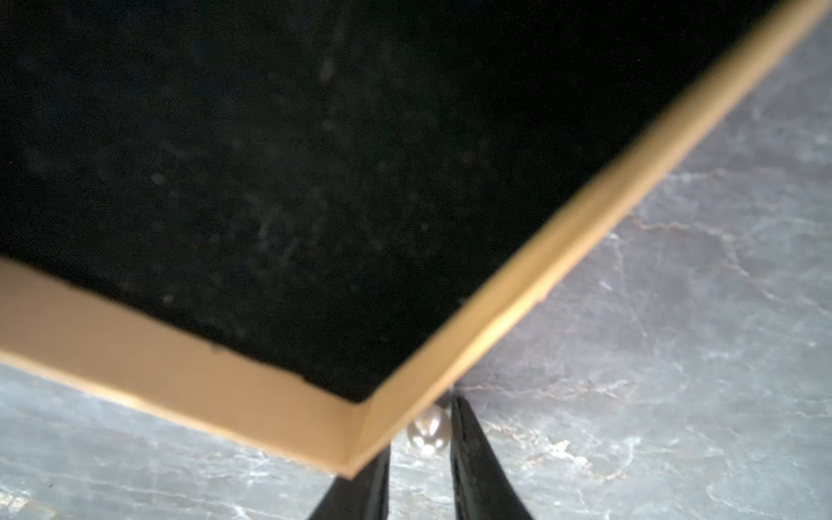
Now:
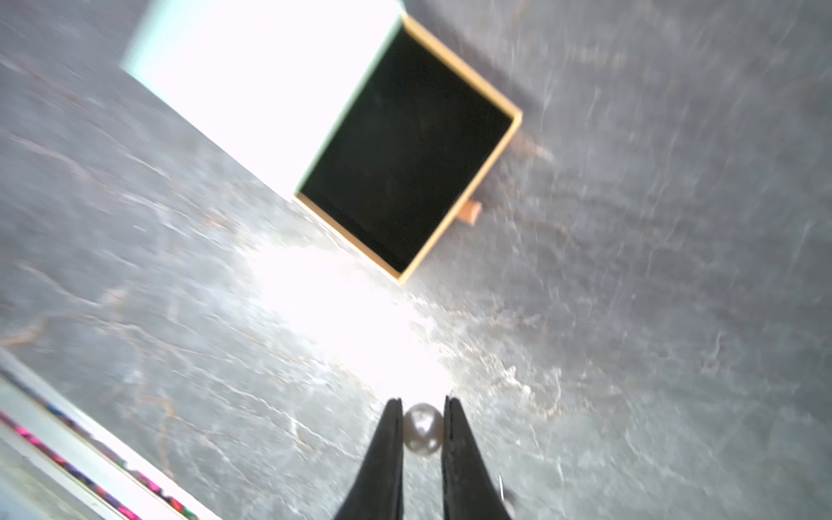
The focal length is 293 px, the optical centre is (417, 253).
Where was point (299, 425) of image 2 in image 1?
[248, 511]
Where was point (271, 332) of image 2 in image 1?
[149, 431]
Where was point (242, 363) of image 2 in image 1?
[126, 465]
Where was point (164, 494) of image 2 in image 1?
out of view
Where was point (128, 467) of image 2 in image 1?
out of view
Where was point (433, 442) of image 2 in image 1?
on the gripper
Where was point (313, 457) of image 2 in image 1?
out of view
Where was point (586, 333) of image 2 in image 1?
[699, 397]
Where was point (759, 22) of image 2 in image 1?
out of view
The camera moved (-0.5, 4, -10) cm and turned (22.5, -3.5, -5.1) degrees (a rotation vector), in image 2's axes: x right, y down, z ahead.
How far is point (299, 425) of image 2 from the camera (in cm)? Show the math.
Match in image 1: (248, 511)
Lens distortion: small, but non-square pixels can throw off triangulation
Estimated depth ~ 18.5 cm
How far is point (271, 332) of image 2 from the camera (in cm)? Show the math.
Match in image 1: (149, 431)
Lens distortion: small, but non-square pixels can throw off triangulation
Estimated depth ~ 17.9 cm
